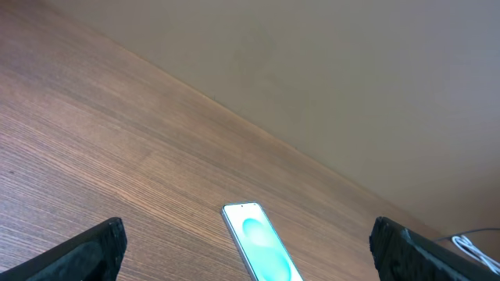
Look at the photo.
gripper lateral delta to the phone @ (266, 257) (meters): right: 0.020
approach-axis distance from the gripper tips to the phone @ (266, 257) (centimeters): 14.9
